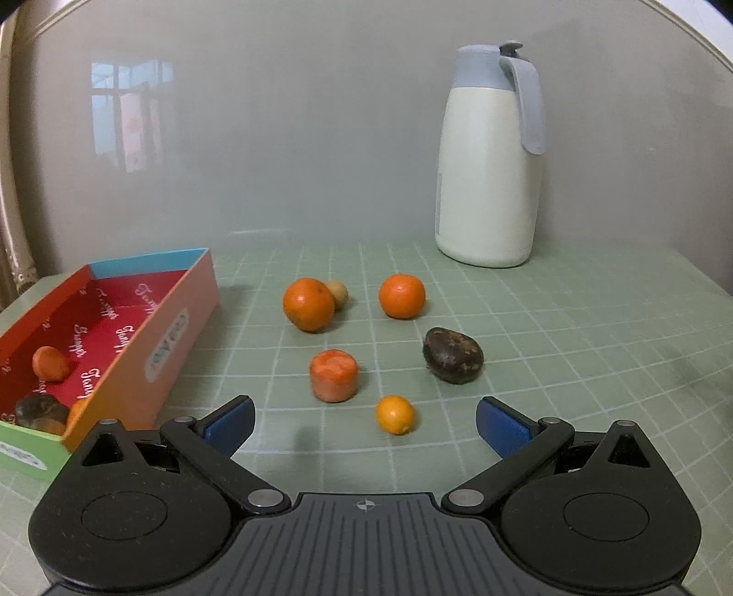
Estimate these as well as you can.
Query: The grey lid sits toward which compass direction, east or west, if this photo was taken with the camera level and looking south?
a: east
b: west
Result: b: west
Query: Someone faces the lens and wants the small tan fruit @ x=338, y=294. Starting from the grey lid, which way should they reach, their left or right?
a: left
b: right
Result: b: right
